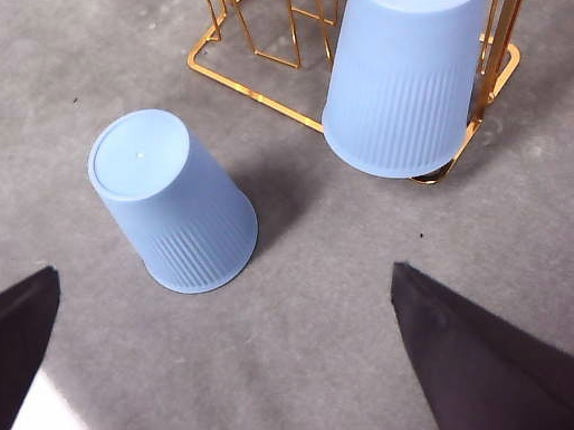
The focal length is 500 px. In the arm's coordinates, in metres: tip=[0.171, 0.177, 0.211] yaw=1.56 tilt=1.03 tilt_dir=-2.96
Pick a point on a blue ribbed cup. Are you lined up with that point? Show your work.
Blue ribbed cup: pixel (178, 207)
Spot straight below the gripper: (326, 416)
Error right in the picture ≈ -0.054 m
Error up in the picture ≈ 0.083 m
Picture right, in the arm's axes = (cos(yaw), sin(yaw)) = (cos(1.56), sin(1.56)) = (0.011, 1.000)
Picture up, in the arm's axes = (-sin(yaw), cos(yaw)) = (-1.000, 0.011)
Move = error right × picture right + error up × picture up = -0.054 × (0.011, 1.000) + 0.083 × (-1.000, 0.011) = (-0.084, -0.053) m
Target = tip + move = (0.171, 0.177) + (-0.084, -0.053) = (0.087, 0.124) m
Length of the move = √((-0.084)² + (-0.053)²) = 0.099 m
Lined up (within 0.02 m)? 0.099 ≥ 0.02, so no
